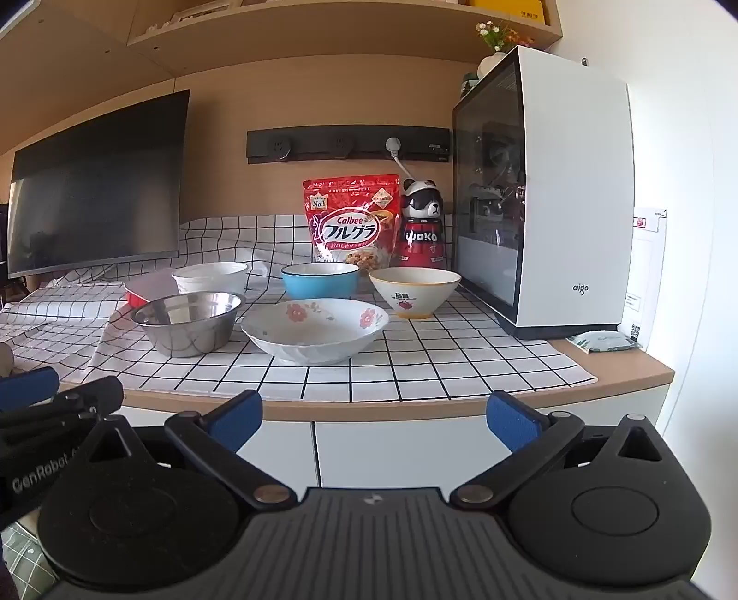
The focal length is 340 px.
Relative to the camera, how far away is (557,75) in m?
0.36

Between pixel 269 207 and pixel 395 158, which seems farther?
pixel 269 207

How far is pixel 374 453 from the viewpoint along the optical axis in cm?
33.1

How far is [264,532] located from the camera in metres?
0.05

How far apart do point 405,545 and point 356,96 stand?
0.91 m

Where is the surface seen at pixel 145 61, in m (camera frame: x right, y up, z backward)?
(-0.573, 0.647, -0.563)

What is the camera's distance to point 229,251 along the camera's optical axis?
0.81 meters

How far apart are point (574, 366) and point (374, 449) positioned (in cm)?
26.8

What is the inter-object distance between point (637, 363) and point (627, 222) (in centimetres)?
21.7

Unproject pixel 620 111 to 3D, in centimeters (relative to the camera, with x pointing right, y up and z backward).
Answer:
(38.7, 31.9, -36.9)

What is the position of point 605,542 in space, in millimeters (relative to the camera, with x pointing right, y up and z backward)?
(38, -37, -38)

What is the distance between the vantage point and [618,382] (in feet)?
1.12

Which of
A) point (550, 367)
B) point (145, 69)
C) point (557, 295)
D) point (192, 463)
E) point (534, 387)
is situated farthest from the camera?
point (145, 69)

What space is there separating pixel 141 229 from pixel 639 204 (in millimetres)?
1019

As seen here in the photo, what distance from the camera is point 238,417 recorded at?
0.11 metres

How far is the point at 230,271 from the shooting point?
66.3 centimetres

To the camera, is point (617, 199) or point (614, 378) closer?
point (614, 378)

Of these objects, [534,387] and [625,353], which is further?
[625,353]

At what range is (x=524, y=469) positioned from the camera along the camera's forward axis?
0.208 ft

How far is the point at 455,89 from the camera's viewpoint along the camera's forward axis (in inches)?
29.00

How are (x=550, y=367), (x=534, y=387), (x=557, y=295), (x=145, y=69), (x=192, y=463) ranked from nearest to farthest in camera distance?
(x=192, y=463), (x=534, y=387), (x=550, y=367), (x=557, y=295), (x=145, y=69)

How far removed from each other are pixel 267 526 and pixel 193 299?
20.67 inches

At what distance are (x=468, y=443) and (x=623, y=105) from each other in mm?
551
